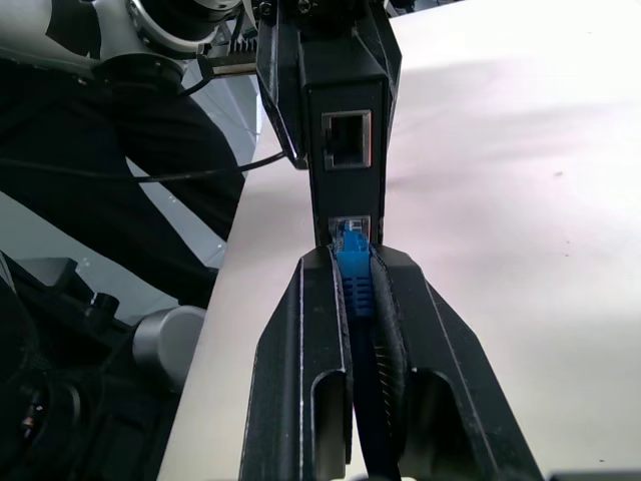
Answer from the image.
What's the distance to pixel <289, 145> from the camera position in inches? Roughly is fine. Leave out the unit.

4

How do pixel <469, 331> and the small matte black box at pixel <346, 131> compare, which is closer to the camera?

pixel <469, 331>

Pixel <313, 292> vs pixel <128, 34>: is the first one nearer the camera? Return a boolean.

true

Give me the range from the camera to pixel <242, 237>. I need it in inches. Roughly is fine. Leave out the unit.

12

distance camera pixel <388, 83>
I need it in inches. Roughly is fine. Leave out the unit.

4

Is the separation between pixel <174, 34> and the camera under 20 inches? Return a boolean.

true

